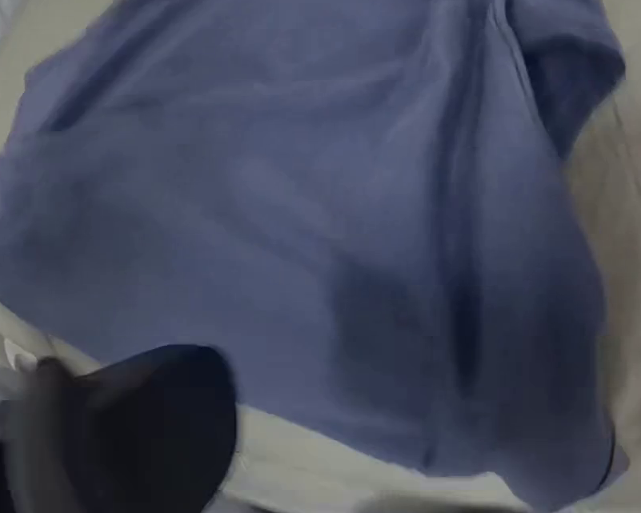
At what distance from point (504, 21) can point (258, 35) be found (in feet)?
0.535

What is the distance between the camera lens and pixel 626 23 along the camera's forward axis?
0.129 metres

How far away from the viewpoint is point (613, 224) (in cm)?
12.5

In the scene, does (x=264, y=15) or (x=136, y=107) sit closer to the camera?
(x=264, y=15)

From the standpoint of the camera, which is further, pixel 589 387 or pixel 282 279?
pixel 282 279

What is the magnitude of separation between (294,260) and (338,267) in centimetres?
2.7

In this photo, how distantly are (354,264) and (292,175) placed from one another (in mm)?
65

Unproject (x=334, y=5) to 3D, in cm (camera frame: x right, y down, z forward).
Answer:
(0.1, -15.0, 25.1)

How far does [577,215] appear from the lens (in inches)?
5.45

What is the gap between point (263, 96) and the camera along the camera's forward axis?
27.4 centimetres

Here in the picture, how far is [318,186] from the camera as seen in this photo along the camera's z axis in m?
0.234

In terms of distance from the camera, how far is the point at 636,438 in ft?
0.365

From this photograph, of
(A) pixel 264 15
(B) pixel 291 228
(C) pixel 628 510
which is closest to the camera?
(C) pixel 628 510

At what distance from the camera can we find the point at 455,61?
0.189 m

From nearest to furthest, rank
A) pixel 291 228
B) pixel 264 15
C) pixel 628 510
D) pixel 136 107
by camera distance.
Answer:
pixel 628 510 → pixel 291 228 → pixel 264 15 → pixel 136 107

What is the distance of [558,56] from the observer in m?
0.143

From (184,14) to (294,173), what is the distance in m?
0.169

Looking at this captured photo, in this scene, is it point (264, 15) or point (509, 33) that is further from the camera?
point (264, 15)

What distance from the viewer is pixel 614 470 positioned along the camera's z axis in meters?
0.115

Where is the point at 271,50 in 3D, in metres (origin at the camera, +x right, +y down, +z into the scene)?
(-0.038, -0.127, 0.277)

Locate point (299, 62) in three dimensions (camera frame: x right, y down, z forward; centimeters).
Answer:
(-1.8, -11.6, 26.5)
